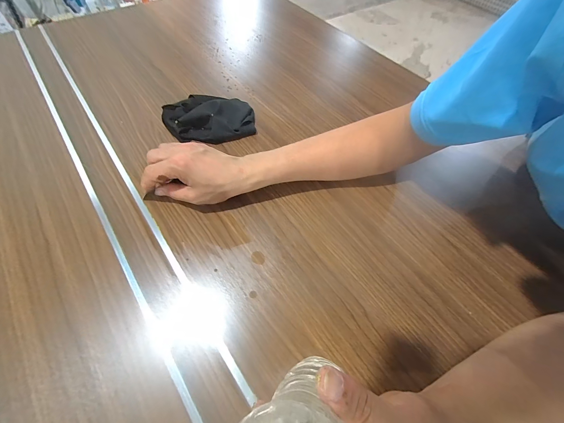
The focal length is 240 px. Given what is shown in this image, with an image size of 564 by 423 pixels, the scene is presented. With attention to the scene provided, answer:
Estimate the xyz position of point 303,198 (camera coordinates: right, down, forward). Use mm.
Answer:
(33, -20, 371)

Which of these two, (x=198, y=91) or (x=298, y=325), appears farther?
(x=198, y=91)

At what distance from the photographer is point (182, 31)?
0.625 m

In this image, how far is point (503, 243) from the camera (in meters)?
0.348

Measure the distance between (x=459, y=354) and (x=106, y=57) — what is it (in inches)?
32.46

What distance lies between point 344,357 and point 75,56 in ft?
2.536

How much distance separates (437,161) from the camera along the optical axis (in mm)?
429

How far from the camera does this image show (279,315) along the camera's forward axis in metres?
0.285

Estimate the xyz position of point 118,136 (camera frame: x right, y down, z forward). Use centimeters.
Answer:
(-28.4, -13.0, 42.2)

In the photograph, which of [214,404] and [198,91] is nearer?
[214,404]

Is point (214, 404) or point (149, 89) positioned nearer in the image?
point (214, 404)

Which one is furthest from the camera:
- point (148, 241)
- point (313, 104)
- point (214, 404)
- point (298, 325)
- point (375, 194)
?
point (313, 104)

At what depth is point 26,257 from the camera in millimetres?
301

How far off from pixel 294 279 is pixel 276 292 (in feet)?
0.092

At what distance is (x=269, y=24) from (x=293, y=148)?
0.513 metres

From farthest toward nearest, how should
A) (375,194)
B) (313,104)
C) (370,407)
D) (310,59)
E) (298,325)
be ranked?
(310,59) → (313,104) → (375,194) → (298,325) → (370,407)

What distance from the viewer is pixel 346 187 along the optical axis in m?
0.386

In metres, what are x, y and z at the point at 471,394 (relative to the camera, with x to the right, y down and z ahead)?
(0.150, 0.145, 0.193)

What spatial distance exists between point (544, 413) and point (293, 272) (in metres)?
0.244

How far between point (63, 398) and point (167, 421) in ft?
0.339

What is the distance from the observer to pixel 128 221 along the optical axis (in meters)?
0.337

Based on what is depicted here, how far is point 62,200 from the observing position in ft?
1.147

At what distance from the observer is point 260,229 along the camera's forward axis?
0.340m
